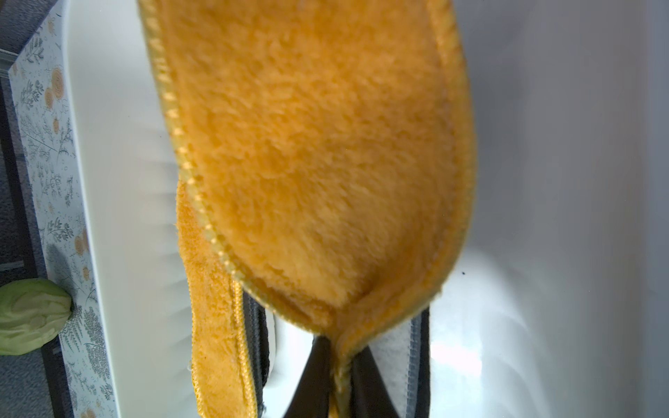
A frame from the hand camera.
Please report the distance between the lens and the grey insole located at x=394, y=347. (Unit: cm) 11.7cm
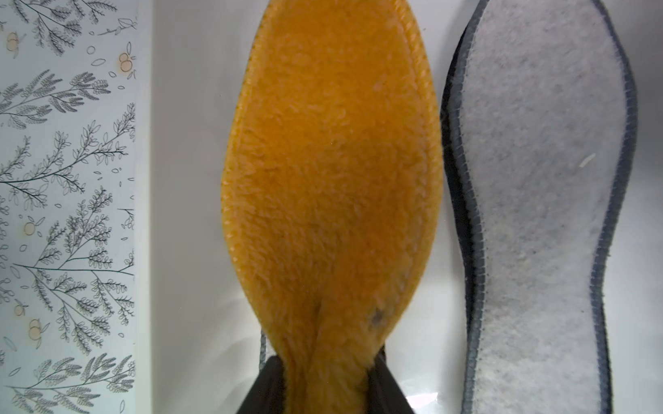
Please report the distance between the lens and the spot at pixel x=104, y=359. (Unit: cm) 17.7cm
